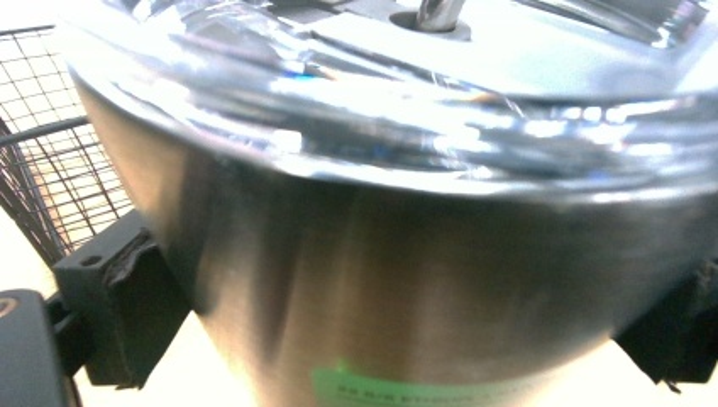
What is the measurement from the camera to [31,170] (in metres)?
0.26

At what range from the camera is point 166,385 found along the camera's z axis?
162 millimetres

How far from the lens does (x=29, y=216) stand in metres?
0.17

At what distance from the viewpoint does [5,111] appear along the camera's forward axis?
12.19 inches

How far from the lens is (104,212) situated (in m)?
0.23

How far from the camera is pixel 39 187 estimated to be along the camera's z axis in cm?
24.3

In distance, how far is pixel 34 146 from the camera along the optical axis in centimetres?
27.5
